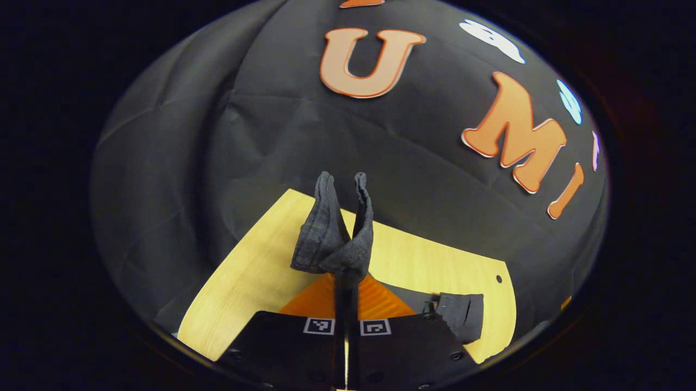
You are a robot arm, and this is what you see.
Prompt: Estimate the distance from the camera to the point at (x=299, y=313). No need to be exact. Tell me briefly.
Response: It's roughly 0.07 m from the lens.

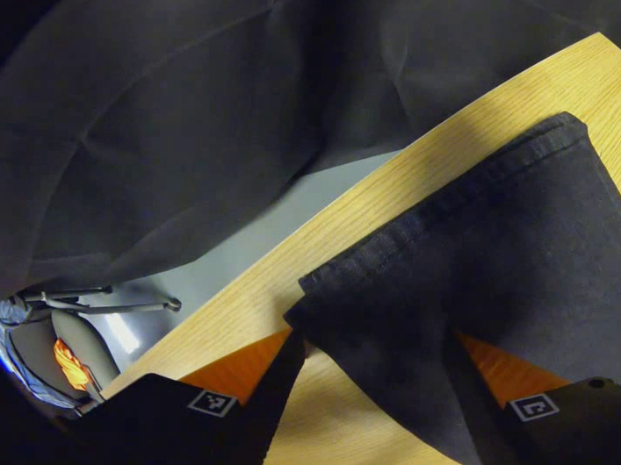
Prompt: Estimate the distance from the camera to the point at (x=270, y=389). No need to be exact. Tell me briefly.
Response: It's roughly 0.10 m from the lens.

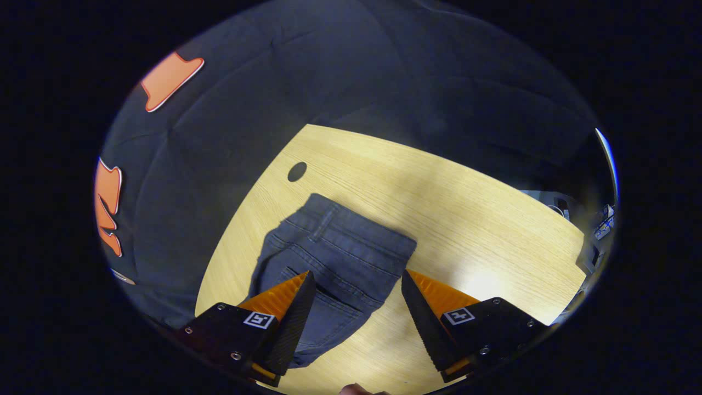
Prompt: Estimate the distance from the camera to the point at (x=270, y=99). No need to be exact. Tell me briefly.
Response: It's roughly 0.32 m from the lens.

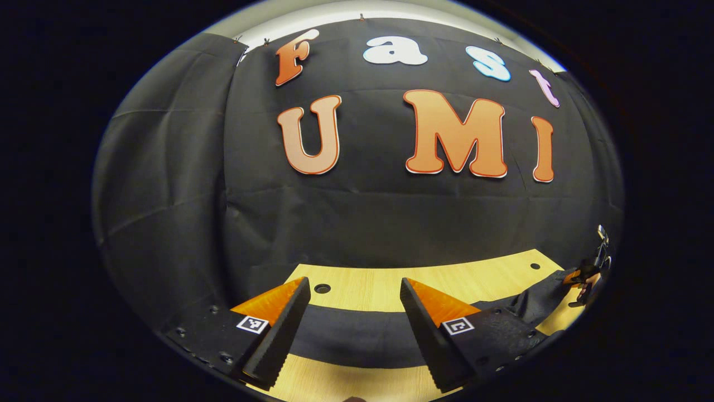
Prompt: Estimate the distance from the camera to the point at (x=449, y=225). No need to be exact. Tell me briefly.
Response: It's roughly 0.58 m from the lens.

